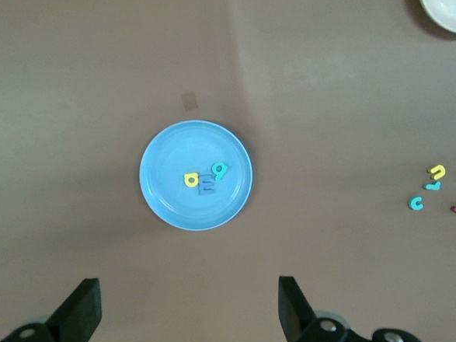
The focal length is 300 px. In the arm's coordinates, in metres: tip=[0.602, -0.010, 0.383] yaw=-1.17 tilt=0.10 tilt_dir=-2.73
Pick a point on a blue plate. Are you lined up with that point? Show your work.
Blue plate: pixel (197, 200)
Spot straight below the gripper: (203, 162)
Gap right in the image ~ -0.013 m
Gap up in the image ~ -0.071 m
Image right, in the arm's axes = (cos(yaw), sin(yaw)) = (cos(-1.17), sin(-1.17)) = (0.390, -0.921)
Image up, in the arm's axes = (-sin(yaw), cos(yaw)) = (0.921, 0.390)
Move = gap right * image right + gap up * image up = -0.013 * (0.390, -0.921) + (-0.071) * (0.921, 0.390) = (-0.070, -0.016) m
Target = tip + move = (0.602, -0.010) + (-0.070, -0.016) = (0.532, -0.026) m
Distance to move = sqrt((-0.070)**2 + (-0.016)**2) = 0.072 m
Lined up (within 0.02 m)? 0.072 >= 0.02, so no
